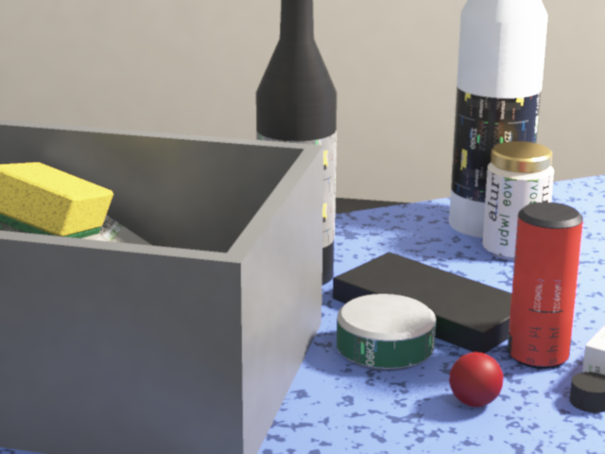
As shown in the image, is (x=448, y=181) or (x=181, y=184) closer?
(x=181, y=184)

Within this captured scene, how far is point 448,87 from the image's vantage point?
3.513m

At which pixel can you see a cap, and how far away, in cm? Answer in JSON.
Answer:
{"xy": [588, 392], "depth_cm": 95.4}

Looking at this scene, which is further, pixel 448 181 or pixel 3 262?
pixel 448 181

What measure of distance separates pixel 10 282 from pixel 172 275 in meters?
0.121

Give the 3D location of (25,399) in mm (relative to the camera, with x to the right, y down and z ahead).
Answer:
(-202, 126, 885)

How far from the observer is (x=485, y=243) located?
125.3cm

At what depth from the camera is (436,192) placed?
11.932 ft

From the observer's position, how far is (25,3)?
365.5 cm

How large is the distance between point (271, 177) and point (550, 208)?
23.7cm

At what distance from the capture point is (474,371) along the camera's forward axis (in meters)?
0.945

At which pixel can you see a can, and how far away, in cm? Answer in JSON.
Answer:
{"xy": [544, 284], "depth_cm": 99.3}

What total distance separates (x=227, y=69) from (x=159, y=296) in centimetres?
283.8

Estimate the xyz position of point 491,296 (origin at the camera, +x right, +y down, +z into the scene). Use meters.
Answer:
(0.172, 0.063, 1.105)

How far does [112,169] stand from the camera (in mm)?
1079

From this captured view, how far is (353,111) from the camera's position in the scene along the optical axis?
3.591 metres

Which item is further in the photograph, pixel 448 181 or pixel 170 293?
pixel 448 181

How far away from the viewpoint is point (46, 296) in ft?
2.785

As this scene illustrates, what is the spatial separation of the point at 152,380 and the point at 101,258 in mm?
96
